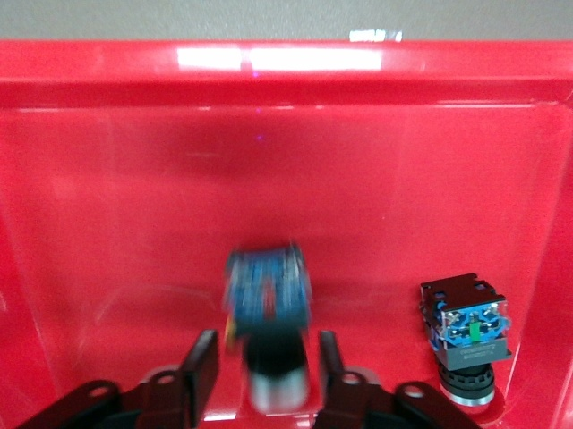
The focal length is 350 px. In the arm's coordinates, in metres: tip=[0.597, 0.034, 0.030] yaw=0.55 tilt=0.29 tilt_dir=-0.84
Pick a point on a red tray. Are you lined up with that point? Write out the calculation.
Red tray: pixel (410, 161)
Spot straight below the gripper: (267, 349)
Error right in the picture: about 0.076 m
Error up in the picture: about 0.080 m
Picture right, in the arm's axes = (cos(yaw), sin(yaw)) = (cos(0.55), sin(0.55)) = (0.853, 0.523)
Picture up, in the arm's axes = (-sin(yaw), cos(yaw)) = (-0.523, 0.853)
Move = error right * picture right + error up * picture up = 0.076 * (0.853, 0.523) + 0.080 * (-0.523, 0.853) = (0.023, 0.108) m
Goal = tip + move = (0.597, 0.034) + (0.023, 0.108) = (0.620, 0.142) m
Distance to move = sqrt(0.023^2 + 0.108^2) = 0.110 m
Lined up (within 0.02 m)? 0.110 >= 0.02, so no
